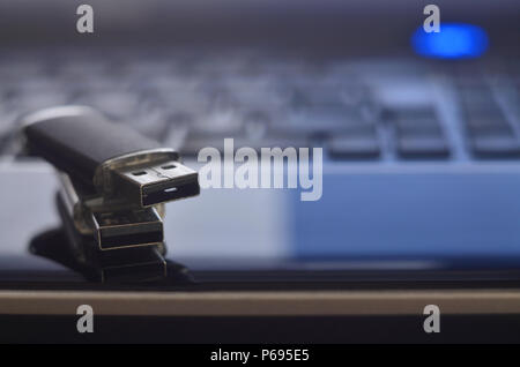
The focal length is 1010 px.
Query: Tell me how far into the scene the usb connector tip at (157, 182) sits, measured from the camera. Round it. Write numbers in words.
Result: Twenty-one centimetres
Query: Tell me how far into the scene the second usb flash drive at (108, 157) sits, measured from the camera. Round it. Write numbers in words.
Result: Twenty-two centimetres
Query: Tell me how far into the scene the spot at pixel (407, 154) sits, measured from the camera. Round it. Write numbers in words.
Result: Twenty-seven centimetres
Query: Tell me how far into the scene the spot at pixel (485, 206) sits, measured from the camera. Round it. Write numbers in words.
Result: Twenty-three centimetres
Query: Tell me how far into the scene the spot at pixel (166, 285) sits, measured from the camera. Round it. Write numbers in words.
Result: Twenty-one centimetres
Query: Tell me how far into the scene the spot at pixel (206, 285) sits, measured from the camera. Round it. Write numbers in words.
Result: Twenty centimetres
